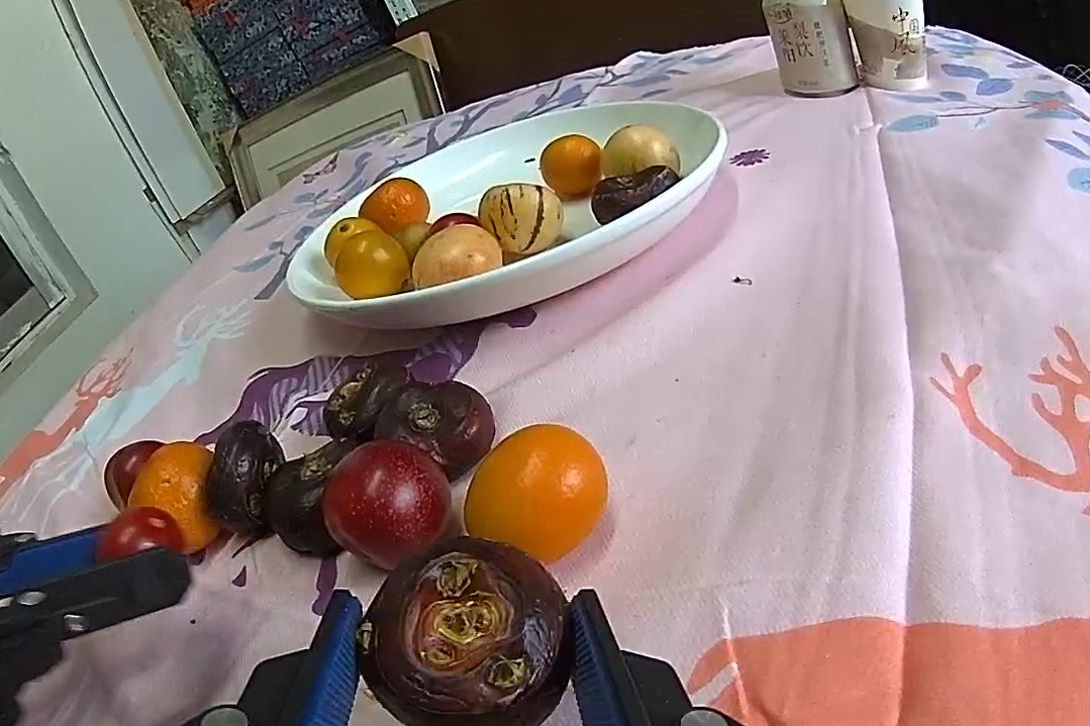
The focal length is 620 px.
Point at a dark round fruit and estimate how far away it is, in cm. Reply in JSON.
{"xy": [465, 647], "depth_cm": 10.5}
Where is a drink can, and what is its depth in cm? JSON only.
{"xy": [807, 23], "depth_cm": 31.4}
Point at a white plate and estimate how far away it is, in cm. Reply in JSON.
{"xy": [465, 169], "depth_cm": 41.6}
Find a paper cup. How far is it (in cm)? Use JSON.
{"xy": [880, 5], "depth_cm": 27.1}
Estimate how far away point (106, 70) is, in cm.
114.3
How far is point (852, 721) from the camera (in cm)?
10.0
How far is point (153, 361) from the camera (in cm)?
42.5
